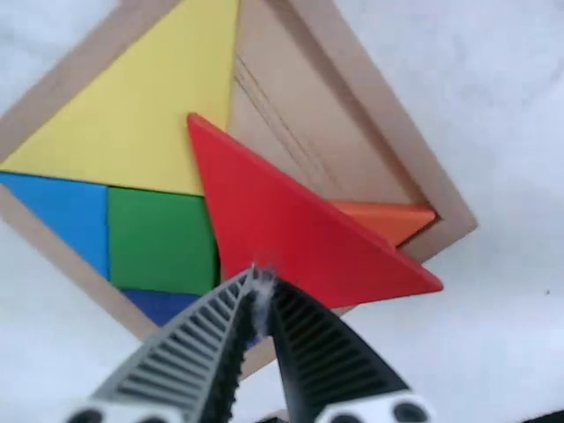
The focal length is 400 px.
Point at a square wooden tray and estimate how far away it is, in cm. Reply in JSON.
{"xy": [401, 141], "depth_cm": 12.8}
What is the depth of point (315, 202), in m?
0.124
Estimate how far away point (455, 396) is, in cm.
16.4
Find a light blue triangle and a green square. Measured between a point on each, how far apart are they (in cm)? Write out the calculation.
Light blue triangle: at (66, 211), depth ≈ 13.0 cm
Green square: at (159, 238), depth ≈ 13.3 cm
Gap across the image ≈ 3.0 cm
Depth gap = 13.3 - 13.0 = 0.3 cm
Total distance = √(gap across the image² + depth gap²) = √(3.0² + 0.3²) = 3.0 cm
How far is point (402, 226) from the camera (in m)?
0.132
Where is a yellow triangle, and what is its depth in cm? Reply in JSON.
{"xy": [141, 106], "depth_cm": 12.0}
